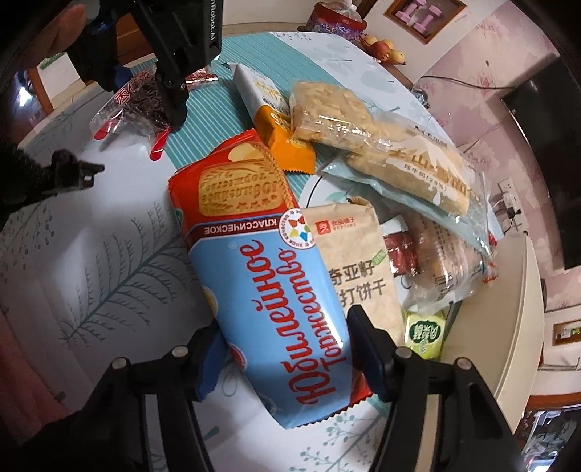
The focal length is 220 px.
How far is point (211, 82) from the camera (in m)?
0.157
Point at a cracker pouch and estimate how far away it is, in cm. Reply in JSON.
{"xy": [356, 261], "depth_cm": 14.2}
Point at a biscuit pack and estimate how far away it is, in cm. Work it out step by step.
Position in the image: (261, 275)
Edge pixels: (211, 307), (322, 259)
Apparent span = sqrt((322 - 211)**2 + (307 - 259)**2) = 121 px
True span ~ 5.5 cm
Depth = focal length * true span / apparent span = 220 * 5.5 / 121 = 10.0 cm
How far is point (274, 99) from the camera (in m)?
0.152
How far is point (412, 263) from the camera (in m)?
0.167
